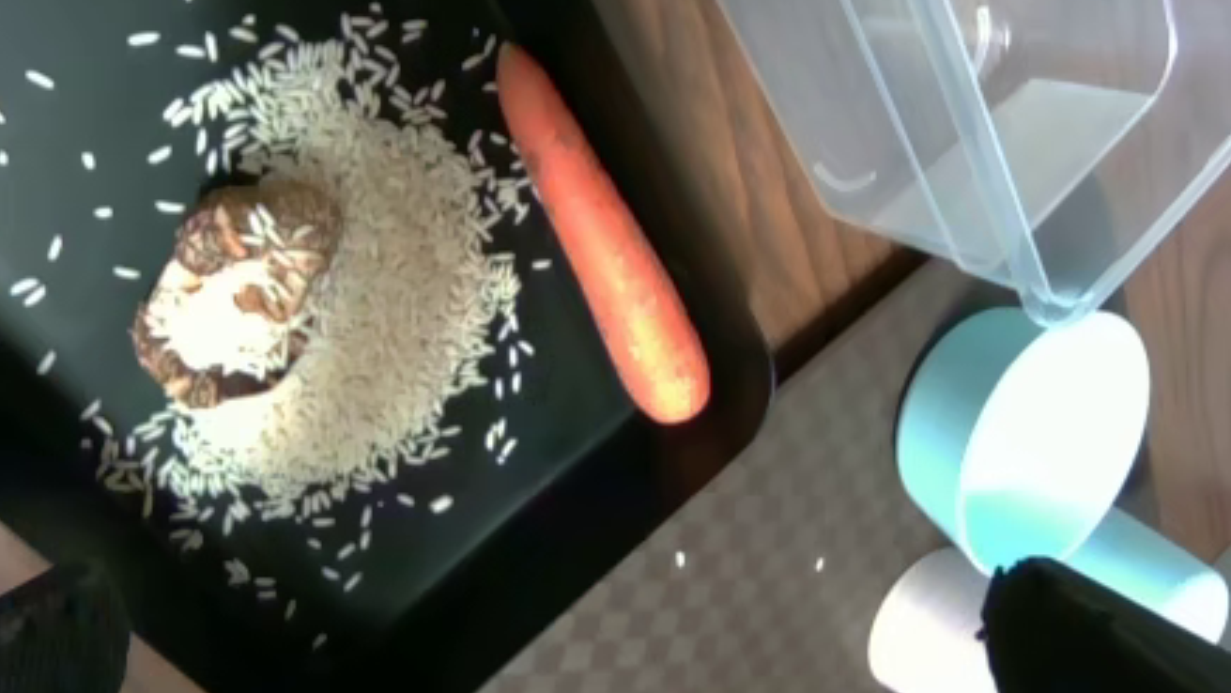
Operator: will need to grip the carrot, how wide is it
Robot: approximately 0.022 m
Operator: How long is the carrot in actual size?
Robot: approximately 0.131 m
